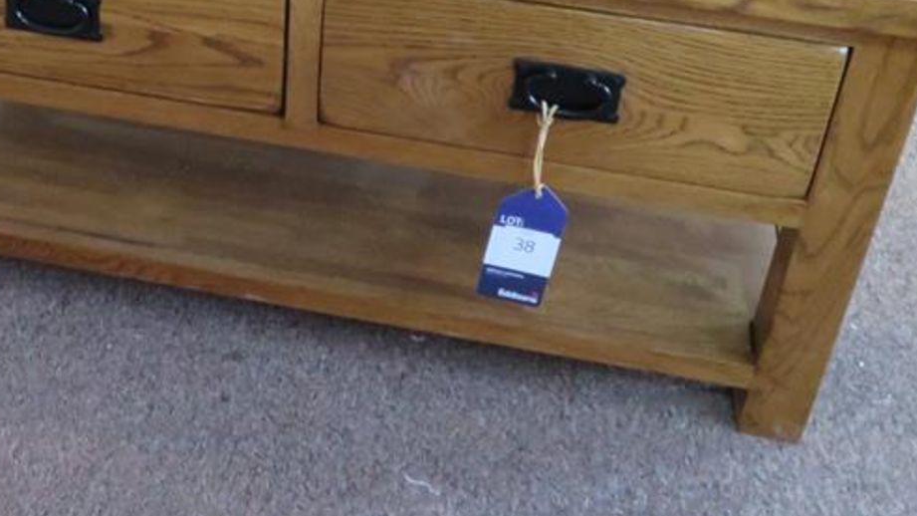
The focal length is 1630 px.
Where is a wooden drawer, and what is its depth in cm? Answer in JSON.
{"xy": [658, 62], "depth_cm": 131.3}
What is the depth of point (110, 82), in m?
1.44
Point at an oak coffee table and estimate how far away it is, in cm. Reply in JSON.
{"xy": [361, 10], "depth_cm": 134.7}
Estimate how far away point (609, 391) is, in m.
1.54
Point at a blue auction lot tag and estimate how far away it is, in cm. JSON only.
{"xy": [522, 247], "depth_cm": 141.5}
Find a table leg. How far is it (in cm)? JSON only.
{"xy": [829, 234], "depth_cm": 136.8}
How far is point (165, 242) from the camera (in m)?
1.55
